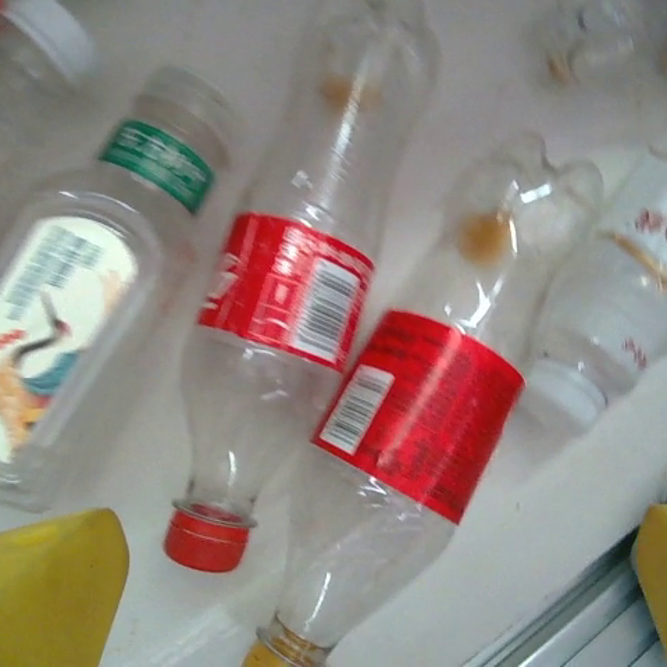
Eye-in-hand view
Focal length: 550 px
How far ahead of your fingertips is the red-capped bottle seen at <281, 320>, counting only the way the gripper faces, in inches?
Only counting the approach direction, the red-capped bottle seen at <281, 320> is forward of the fingertip plane by 4.1 inches.
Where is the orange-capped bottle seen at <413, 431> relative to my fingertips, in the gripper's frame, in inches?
The fingertips will meet the orange-capped bottle seen at <413, 431> after a gripper-frame move of 0.5 inches right, 1.8 inches down and 3.7 inches forward.
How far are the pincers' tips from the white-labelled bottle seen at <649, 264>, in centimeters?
The white-labelled bottle seen at <649, 264> sits 21.8 centimeters from the gripper's fingertips.
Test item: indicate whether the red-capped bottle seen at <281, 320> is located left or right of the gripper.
The red-capped bottle seen at <281, 320> lies to the gripper's left.
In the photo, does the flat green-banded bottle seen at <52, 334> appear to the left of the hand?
yes
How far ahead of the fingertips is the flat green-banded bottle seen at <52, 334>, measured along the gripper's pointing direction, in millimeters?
Along the gripper's pointing direction, the flat green-banded bottle seen at <52, 334> lies ahead of the fingertips by 80 millimeters.
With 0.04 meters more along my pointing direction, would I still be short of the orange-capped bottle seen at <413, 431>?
yes
